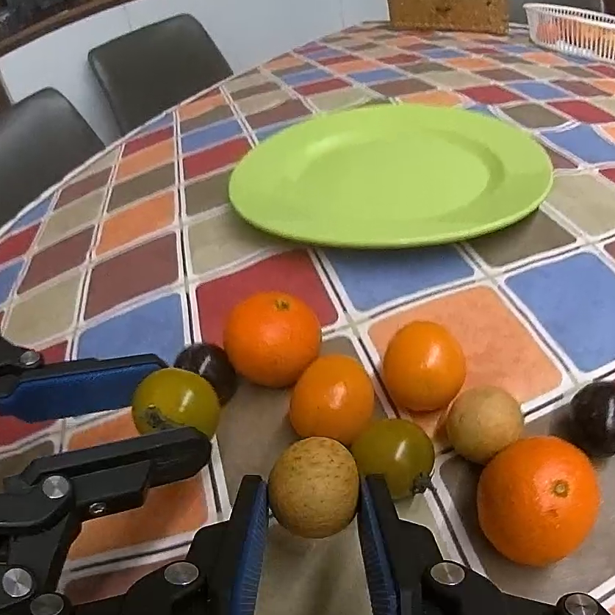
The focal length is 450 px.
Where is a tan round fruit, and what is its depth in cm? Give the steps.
Pixel: (312, 486)
Opposite edges: (313, 436), (313, 539)
Size in the image = 539 − 436 = 103 px
Actual size ≈ 2.7 cm
Depth = focal length × actual size / size in the image = 450 × 2.7 / 103 = 11.8 cm
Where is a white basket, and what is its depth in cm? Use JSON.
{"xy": [588, 29], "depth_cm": 51.0}
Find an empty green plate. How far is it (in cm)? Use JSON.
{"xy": [390, 175], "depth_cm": 29.1}
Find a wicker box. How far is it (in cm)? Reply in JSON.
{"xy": [446, 9], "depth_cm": 68.6}
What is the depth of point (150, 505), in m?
0.167
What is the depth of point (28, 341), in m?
0.258
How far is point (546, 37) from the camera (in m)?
0.594
